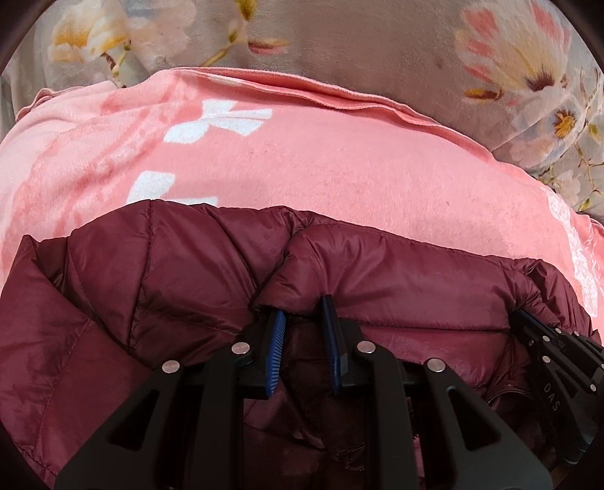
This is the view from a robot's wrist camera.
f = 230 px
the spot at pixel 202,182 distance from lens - 156 mm
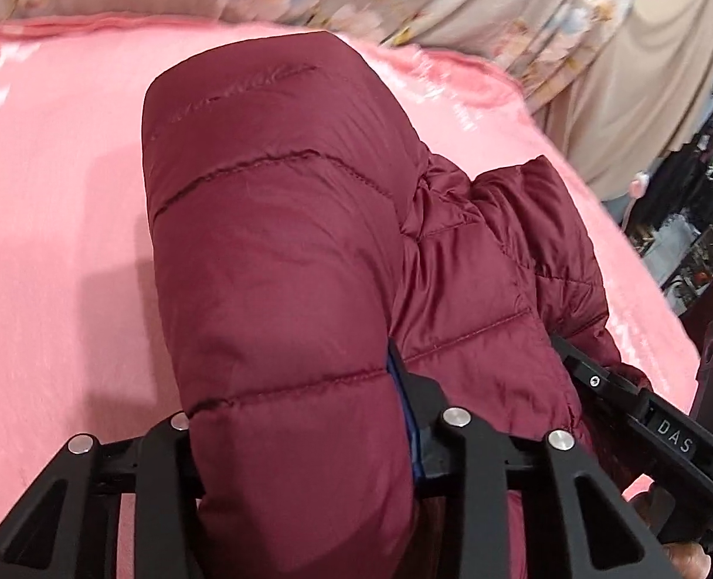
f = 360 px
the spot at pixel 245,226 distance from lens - 84 mm
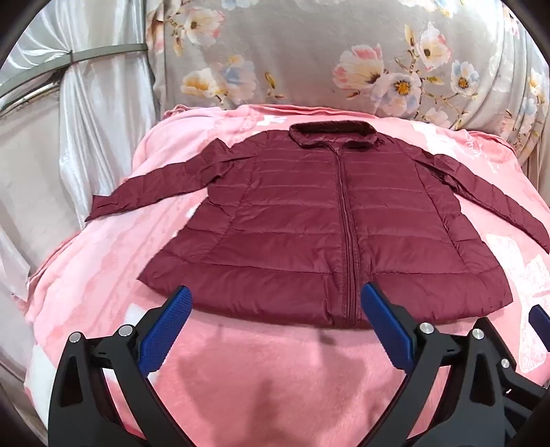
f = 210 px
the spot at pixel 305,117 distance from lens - 682 mm
